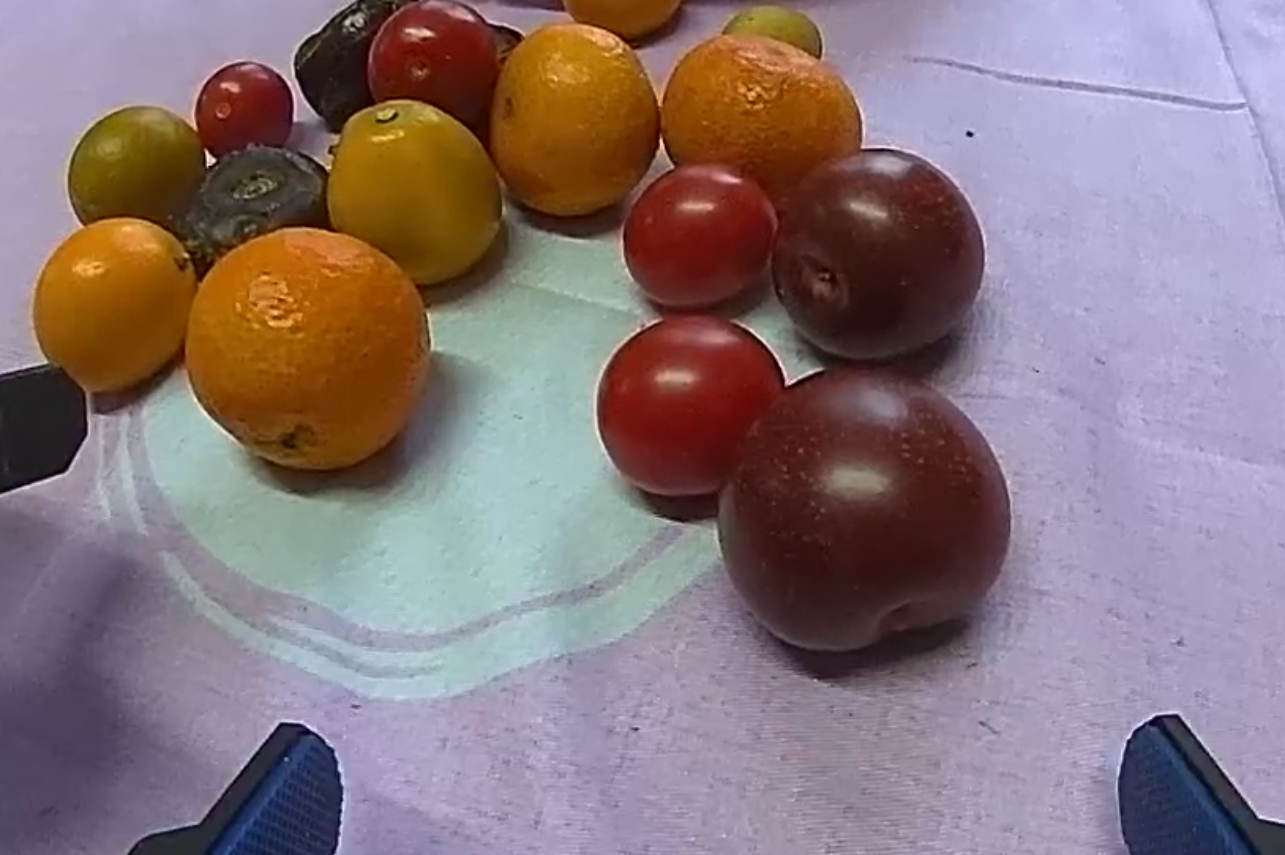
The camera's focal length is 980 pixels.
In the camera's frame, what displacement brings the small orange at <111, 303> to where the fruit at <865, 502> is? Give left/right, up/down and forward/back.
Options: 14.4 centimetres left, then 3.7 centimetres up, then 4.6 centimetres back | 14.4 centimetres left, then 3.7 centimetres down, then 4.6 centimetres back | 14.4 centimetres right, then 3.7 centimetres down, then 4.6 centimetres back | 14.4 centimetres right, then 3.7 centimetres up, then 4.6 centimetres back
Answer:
14.4 centimetres right, then 3.7 centimetres down, then 4.6 centimetres back
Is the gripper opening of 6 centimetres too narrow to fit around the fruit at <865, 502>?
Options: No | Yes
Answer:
No
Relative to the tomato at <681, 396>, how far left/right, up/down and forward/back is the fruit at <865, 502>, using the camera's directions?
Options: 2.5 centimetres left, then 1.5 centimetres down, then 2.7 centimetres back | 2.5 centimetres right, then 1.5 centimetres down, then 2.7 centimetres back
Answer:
2.5 centimetres right, then 1.5 centimetres down, then 2.7 centimetres back
